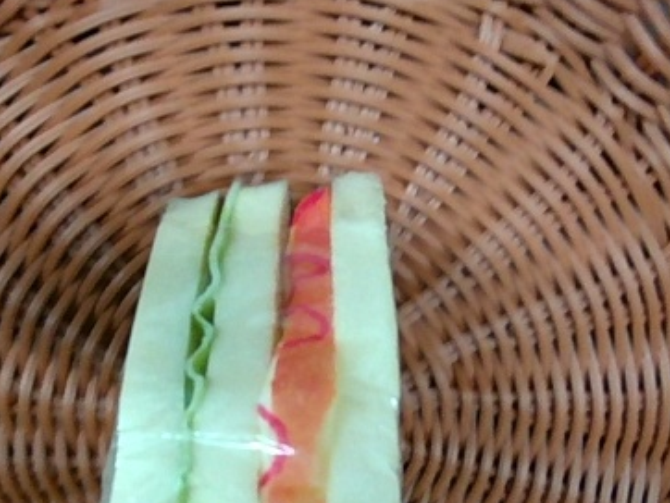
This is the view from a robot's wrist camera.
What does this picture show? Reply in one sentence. A wrapped sandwich, possibly a toy one, with green and orange-red fillings lies in a brown wicker basket.
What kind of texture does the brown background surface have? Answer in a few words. Woven wicker strands
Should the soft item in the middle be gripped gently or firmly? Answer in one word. Gently
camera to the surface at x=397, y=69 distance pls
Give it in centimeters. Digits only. 17.6
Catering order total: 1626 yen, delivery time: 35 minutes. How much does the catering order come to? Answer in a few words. 1626 yen
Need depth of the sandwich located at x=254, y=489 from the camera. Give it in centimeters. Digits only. 11.3
